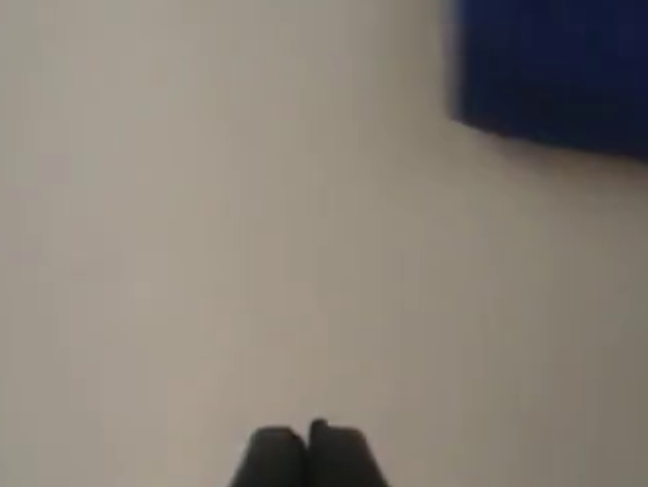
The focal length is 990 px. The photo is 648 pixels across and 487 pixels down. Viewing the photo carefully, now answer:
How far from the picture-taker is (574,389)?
0.696 feet

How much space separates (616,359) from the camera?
21.1 centimetres

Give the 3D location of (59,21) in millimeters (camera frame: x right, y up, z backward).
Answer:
(-58, 49, -217)

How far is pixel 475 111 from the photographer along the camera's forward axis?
211 mm

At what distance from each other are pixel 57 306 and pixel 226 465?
5.3cm

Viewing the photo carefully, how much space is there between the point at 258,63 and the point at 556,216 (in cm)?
7.1

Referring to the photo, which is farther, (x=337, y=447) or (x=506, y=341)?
(x=506, y=341)

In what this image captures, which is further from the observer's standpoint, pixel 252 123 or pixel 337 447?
pixel 252 123

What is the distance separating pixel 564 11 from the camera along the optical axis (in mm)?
208

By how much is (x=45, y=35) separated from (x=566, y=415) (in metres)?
0.140

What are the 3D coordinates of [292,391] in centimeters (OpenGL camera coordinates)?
(-0.7, -3.3, -22.2)

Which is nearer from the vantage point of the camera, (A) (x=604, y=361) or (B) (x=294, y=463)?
(B) (x=294, y=463)

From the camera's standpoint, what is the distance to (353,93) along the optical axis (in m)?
0.212

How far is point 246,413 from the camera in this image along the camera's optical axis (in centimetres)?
22.3

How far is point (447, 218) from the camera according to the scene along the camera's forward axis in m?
0.214

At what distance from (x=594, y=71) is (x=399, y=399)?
81mm

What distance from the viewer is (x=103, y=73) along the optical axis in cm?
21.7

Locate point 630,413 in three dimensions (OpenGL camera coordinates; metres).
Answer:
(0.064, -0.036, -0.212)

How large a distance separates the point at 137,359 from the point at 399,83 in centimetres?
8.5

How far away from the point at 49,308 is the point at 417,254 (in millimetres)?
84

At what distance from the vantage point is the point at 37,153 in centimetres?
22.1
